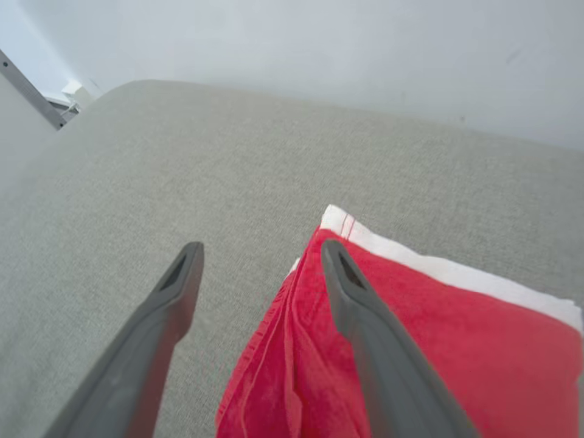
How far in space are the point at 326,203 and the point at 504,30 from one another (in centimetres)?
29.8

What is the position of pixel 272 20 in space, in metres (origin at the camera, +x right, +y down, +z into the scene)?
(-0.030, -0.305, 0.474)

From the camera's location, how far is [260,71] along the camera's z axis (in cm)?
55.4

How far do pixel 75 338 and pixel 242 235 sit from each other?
168 mm

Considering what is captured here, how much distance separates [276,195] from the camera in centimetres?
26.9

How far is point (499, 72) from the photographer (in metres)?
0.378

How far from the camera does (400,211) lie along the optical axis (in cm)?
24.1

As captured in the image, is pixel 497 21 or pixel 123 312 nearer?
pixel 123 312

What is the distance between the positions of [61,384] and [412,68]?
53.1cm

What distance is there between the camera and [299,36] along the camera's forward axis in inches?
18.58

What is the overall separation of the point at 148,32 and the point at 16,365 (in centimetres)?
64.6

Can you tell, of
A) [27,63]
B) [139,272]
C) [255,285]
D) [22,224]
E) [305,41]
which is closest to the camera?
[255,285]

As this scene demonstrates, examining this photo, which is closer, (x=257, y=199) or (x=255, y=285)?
(x=255, y=285)

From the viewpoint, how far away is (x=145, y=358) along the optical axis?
6.2 cm

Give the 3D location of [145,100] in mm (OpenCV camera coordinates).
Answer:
(-222, -180, 447)

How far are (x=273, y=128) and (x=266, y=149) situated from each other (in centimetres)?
3.8

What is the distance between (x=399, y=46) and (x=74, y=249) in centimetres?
46.5

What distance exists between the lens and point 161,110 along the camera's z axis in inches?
16.34

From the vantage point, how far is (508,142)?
280mm

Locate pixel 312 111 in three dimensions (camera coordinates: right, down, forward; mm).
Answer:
(23, -123, 352)

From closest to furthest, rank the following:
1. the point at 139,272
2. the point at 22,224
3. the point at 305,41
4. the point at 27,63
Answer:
the point at 139,272, the point at 22,224, the point at 305,41, the point at 27,63

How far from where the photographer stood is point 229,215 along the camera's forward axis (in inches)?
10.44

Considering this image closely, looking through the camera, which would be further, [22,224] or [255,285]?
[22,224]
